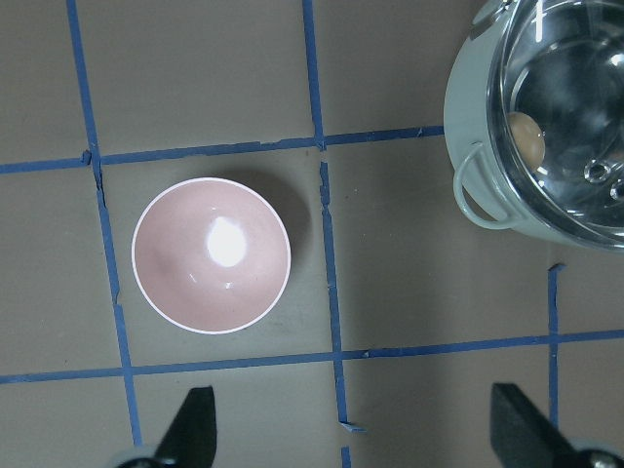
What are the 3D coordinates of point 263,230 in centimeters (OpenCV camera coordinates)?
(-5.3, -0.5, 47.0)

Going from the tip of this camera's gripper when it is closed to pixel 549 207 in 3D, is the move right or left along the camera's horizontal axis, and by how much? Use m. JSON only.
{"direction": "right", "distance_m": 0.164}

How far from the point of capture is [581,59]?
0.42 metres

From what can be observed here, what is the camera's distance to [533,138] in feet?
1.27

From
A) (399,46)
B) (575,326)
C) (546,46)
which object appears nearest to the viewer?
(546,46)

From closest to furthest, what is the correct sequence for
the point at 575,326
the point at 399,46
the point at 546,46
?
1. the point at 546,46
2. the point at 399,46
3. the point at 575,326

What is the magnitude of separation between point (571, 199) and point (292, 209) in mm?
275

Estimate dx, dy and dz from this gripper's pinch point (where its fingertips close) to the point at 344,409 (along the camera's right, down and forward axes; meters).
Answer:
(0.022, 0.140, 0.356)

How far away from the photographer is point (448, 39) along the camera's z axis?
0.45 metres

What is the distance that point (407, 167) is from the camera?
0.47 metres

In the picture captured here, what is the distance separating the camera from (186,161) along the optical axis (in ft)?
1.57

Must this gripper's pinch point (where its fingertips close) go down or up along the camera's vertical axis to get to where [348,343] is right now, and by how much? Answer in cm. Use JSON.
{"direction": "down", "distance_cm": 6.3}

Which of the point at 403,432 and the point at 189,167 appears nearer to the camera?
the point at 189,167

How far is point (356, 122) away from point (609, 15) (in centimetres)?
24.0

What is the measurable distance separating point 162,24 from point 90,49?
0.259 ft

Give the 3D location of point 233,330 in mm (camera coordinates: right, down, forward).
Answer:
(-77, 89, 429)

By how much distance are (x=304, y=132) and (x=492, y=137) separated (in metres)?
0.20

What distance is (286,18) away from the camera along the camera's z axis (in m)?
0.46

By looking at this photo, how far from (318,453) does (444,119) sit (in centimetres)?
40.0

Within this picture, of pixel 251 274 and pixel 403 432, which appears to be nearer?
pixel 251 274

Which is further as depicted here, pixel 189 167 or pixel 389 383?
pixel 389 383

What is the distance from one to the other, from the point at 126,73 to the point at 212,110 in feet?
0.31

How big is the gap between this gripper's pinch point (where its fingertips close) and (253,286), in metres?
0.33

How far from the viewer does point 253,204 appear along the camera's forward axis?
44.1 centimetres

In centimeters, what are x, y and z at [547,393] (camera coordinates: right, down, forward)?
(26.3, 17.8, 50.9)

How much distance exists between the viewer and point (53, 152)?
1.569ft

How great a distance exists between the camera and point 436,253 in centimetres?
48.8
